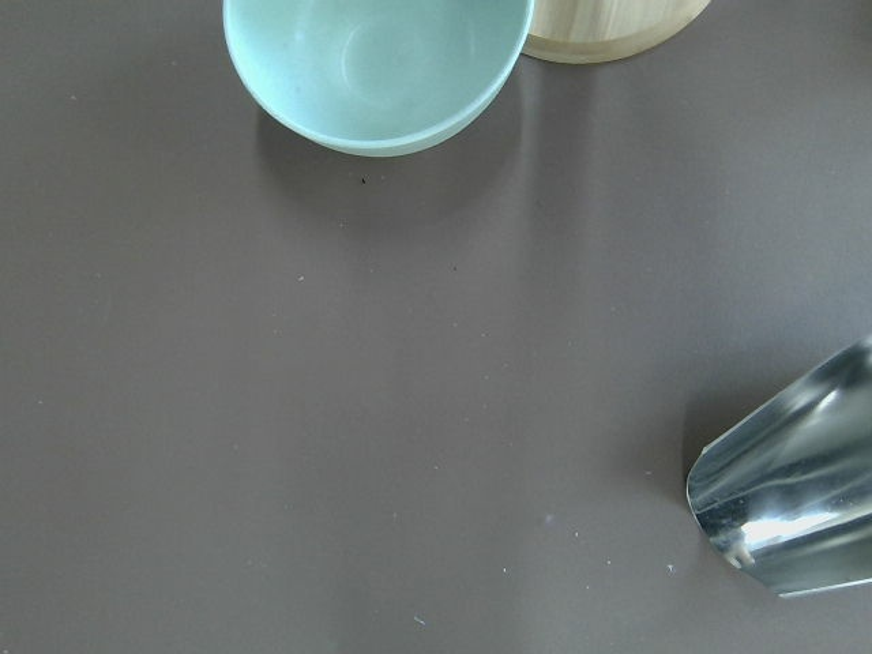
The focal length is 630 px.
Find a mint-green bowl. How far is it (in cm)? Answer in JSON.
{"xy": [375, 68], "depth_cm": 31.8}
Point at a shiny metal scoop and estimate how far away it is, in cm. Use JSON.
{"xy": [797, 504], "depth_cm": 27.0}
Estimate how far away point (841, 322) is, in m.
0.29
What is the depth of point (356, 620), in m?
0.30
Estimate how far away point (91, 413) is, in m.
0.33
